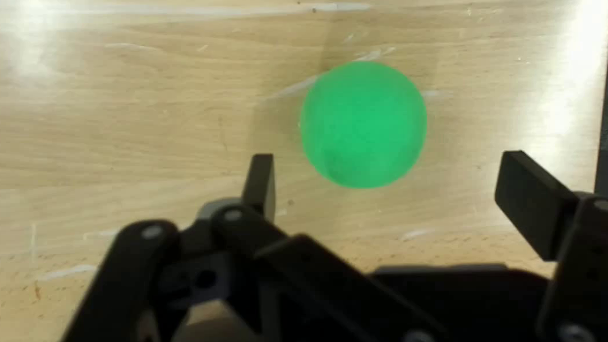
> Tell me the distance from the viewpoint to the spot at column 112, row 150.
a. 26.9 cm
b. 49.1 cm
a. 26.9 cm
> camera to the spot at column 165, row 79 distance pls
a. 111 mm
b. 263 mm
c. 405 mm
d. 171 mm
b. 263 mm
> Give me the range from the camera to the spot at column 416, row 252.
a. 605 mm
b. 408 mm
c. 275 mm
c. 275 mm
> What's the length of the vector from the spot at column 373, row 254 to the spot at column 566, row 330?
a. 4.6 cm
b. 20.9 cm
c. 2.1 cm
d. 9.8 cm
b. 20.9 cm
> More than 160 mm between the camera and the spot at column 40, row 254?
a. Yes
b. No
a. Yes
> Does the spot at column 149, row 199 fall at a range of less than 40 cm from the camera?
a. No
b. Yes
b. Yes
